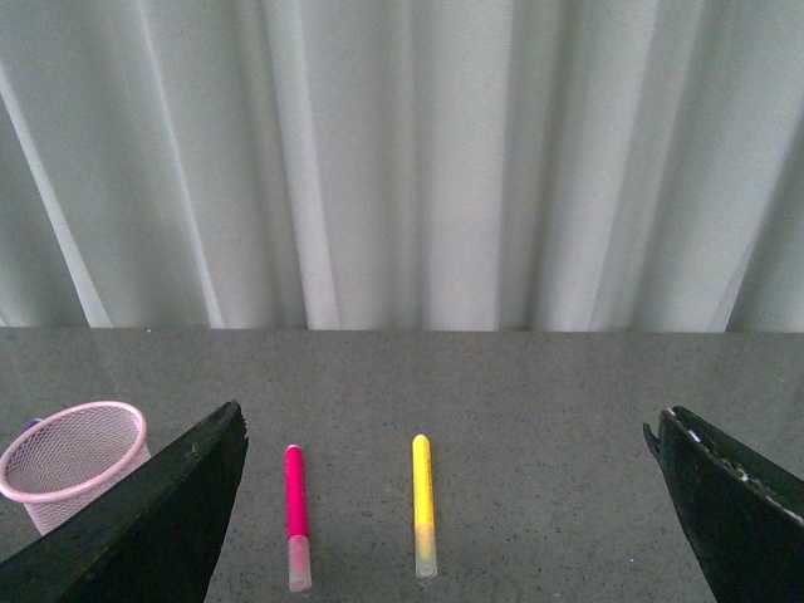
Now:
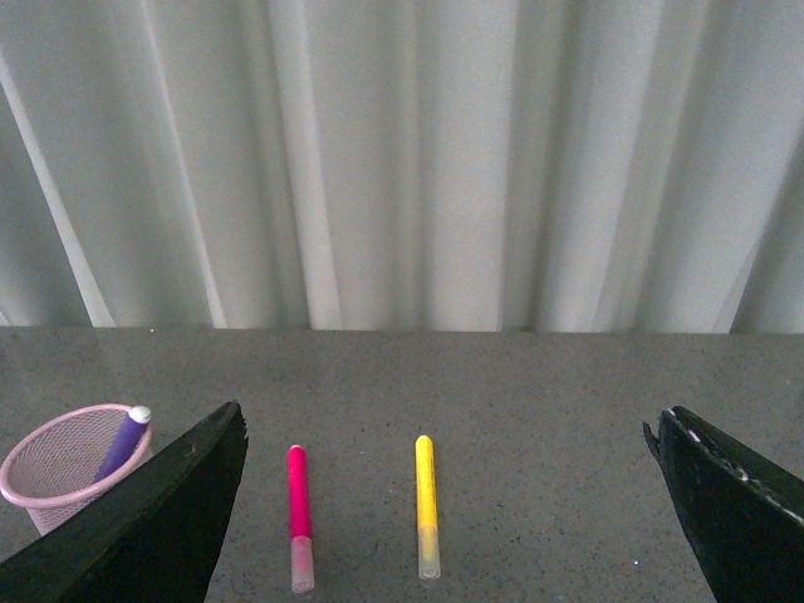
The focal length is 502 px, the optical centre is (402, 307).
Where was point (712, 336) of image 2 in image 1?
[708, 335]
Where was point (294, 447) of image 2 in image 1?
[291, 447]
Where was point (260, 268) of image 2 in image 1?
[257, 268]
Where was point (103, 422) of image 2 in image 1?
[98, 420]
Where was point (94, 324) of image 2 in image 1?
[91, 325]
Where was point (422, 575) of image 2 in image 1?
[419, 574]
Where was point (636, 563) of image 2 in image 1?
[631, 561]
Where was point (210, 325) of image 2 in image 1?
[207, 326]
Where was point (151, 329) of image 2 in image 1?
[148, 330]
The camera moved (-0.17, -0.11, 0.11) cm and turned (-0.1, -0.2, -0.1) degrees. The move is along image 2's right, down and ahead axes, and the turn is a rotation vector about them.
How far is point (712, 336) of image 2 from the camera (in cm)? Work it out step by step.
Same point in image 1: (708, 335)
Lens distortion: small
Corrected for the turn = (708, 335) rotated by (0.1, 0.2, 0.1) degrees = (710, 335)
Parallax in x = 710 − 712 = -2 px, too small to triangulate
Estimated depth ≈ 63.2 cm
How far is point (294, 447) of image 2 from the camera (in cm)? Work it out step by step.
Same point in image 1: (291, 447)
Lens distortion: small
Corrected for the turn = (291, 447) rotated by (0.1, 0.2, 0.1) degrees = (293, 446)
Parallax in x = 293 − 294 = -1 px, too small to triangulate
Estimated depth ≈ 45.8 cm
